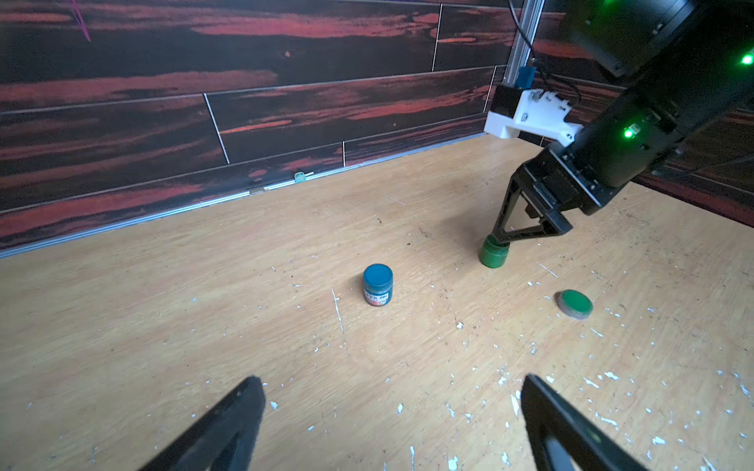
Prompt: Estimate how much forward motion is left before the fingertips draw level with the small blue paint jar. (Unit: centimetres) Roughly is fine.
Response: Close to 18cm.

Prompt: Follow the gripper's pointing line: does it get within 4cm of the small blue paint jar? Yes or no?
Response: no

